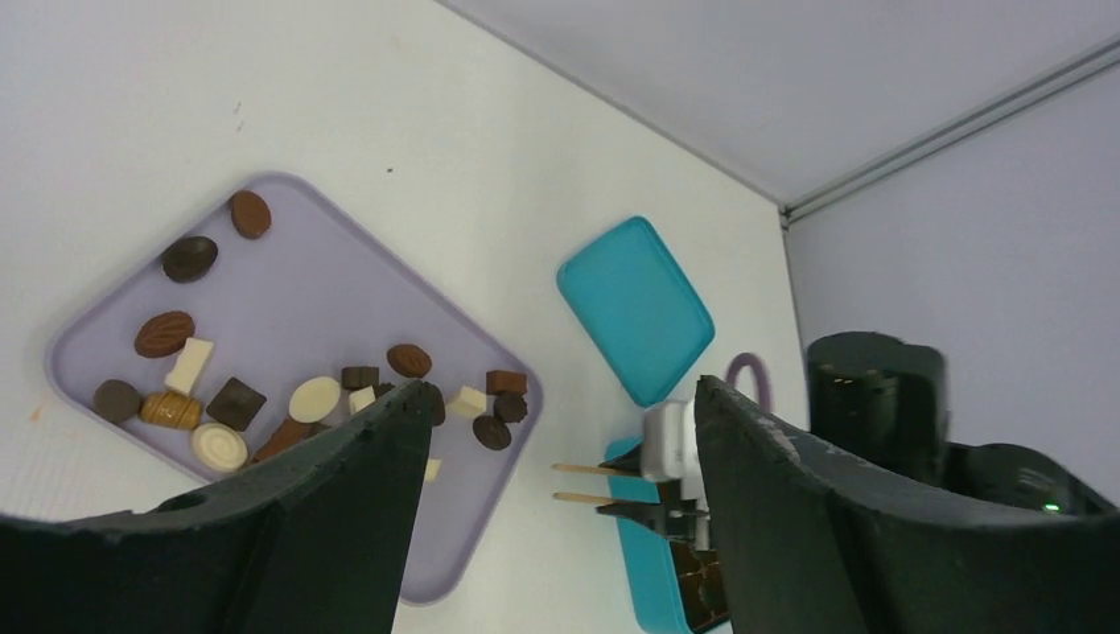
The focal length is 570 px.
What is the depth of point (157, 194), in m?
0.396
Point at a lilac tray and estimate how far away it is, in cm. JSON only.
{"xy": [305, 303], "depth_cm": 43.2}
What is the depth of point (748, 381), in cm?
75.3
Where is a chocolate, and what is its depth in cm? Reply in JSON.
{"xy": [235, 406], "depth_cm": 36.8}
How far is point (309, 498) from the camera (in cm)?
7.8
